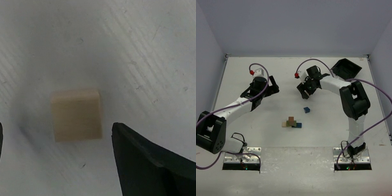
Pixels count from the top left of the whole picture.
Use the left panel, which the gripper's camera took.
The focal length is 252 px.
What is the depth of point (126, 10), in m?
0.147
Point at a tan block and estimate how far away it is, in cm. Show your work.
Position in the image: (75, 114)
Edges: (52, 117), (102, 113)
Span in pixels = sqrt((102 - 52)^2 + (117 - 113)^2) = 50 px
Real span: about 3.0 cm
Depth = focal length * real span / span in pixels = 252 * 3.0 / 50 = 15.1 cm
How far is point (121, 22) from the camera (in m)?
0.149
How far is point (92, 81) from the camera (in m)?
0.160
